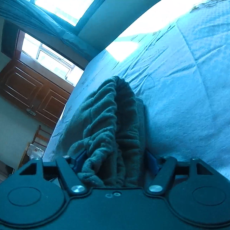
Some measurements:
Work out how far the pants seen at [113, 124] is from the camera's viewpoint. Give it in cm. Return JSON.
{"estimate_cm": 11.9}
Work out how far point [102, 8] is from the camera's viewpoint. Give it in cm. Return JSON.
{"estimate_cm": 109.3}
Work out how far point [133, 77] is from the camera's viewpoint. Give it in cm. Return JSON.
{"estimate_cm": 26.1}
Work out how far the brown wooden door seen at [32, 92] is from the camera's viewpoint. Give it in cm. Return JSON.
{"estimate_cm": 201.8}
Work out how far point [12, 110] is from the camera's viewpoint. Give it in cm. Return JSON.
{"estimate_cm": 176.3}
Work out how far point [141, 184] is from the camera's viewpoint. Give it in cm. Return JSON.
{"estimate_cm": 10.4}
